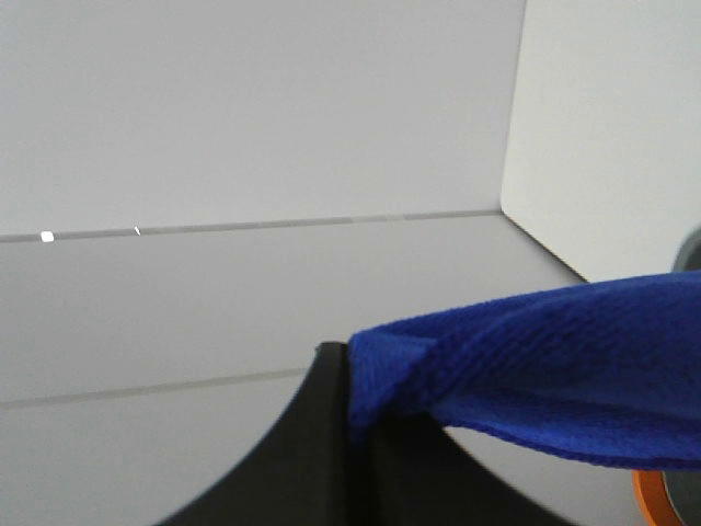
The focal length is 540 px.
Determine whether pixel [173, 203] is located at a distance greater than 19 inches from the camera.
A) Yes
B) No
A) Yes
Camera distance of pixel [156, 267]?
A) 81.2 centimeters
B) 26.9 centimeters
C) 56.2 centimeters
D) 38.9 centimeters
A) 81.2 centimeters
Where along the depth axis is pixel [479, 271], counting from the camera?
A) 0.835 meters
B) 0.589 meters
A) 0.835 meters
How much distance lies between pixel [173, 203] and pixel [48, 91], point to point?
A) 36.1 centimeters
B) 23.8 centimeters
B) 23.8 centimeters
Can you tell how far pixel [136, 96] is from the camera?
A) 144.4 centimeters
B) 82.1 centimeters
B) 82.1 centimeters
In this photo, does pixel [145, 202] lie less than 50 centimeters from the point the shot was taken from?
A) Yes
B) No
B) No
